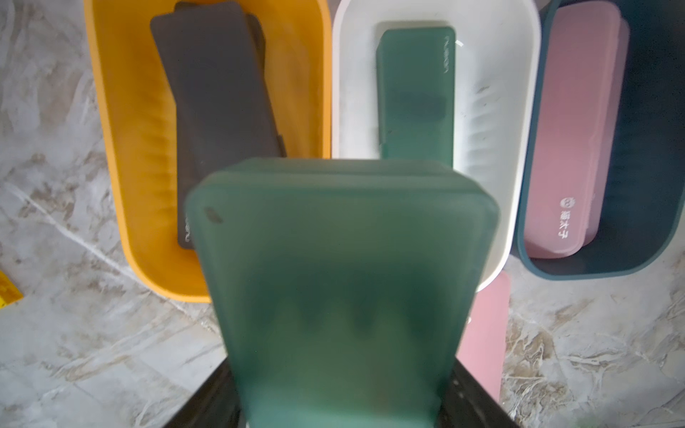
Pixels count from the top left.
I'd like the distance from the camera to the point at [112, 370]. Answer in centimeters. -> 27.8 cm
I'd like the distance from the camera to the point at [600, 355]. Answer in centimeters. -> 33.3 cm
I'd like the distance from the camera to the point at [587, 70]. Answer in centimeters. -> 20.7 cm
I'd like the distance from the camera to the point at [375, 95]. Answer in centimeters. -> 23.7 cm
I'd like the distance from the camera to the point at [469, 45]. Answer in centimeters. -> 21.7 cm
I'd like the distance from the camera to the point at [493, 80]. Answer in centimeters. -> 21.4 cm
